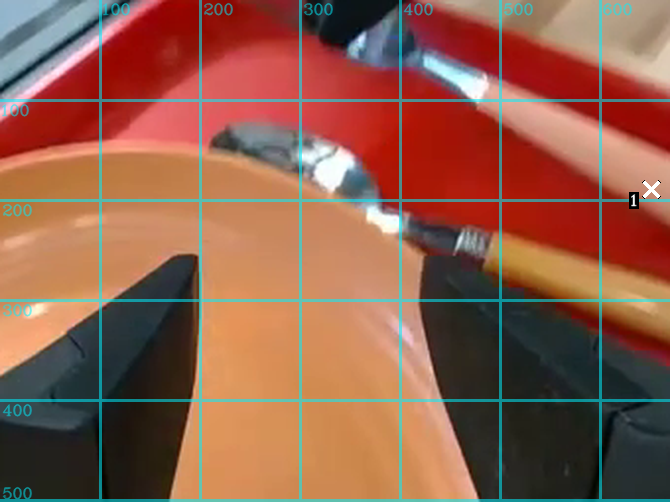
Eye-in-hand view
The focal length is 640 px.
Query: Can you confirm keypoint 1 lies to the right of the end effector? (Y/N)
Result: Y.
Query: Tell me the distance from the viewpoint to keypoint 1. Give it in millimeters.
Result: The image puts keypoint 1 at a depth of 207 mm.
